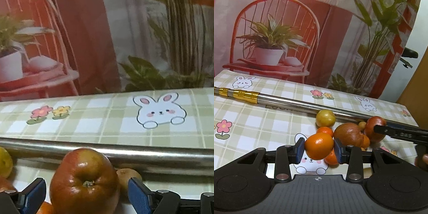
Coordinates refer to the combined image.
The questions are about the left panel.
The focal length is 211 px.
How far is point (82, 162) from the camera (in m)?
0.162
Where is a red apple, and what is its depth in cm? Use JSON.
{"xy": [85, 187], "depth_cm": 15.7}
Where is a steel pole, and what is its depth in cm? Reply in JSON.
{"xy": [180, 158], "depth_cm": 19.5}
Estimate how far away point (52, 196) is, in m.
0.168
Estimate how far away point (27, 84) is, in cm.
62.9
